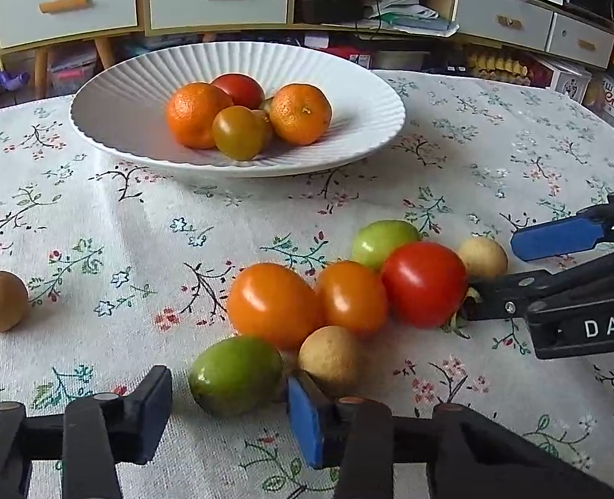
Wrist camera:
* **farther one between the spot at pixel (292, 287) and the floral cloth at (10, 198):** the floral cloth at (10, 198)
* **deeper object, the spot at pixel (293, 129) vs the spot at pixel (409, 65):** the spot at pixel (409, 65)
* **range offset the spot at pixel (216, 243) behind the spot at pixel (377, 427):** 12.8 cm
* **the spot at pixel (409, 170) depth (from camera):** 28.9 cm
